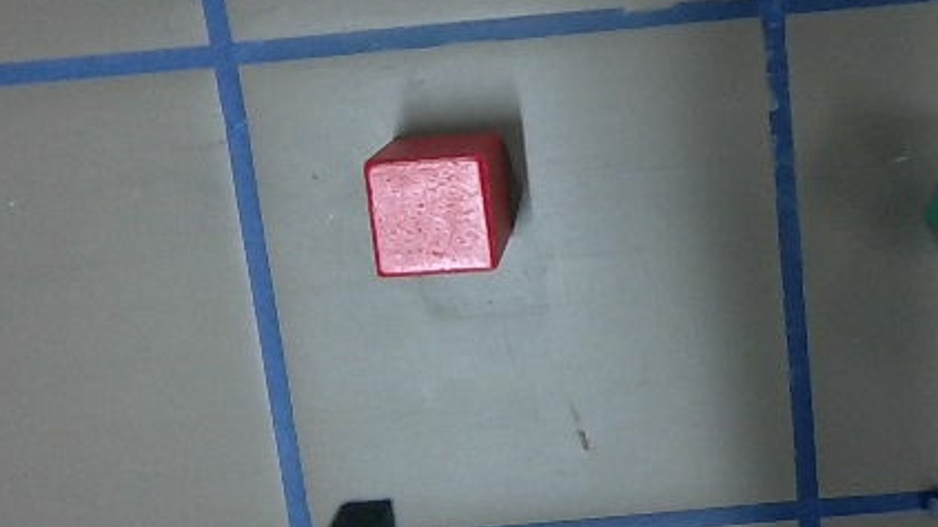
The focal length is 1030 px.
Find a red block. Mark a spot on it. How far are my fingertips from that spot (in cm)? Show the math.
Where the fingertips would meet: pixel (702, 516), depth: about 16.0 cm
Red block: pixel (442, 189), depth: about 40.7 cm
Ahead = object depth - fingertip depth = 40.7 - 16.0 = 24.7 cm
Right of the fingertips: about -8.4 cm
Down from the fingertips: about -4.1 cm
Total distance = sqrt(ahead^2 + right^2 + down^2) = sqrt(24.7^2 + (-8.4)^2 + (-4.1)^2) = 26.4 cm
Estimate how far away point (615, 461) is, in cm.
48.2
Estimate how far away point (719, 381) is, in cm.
47.5
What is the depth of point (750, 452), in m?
0.481
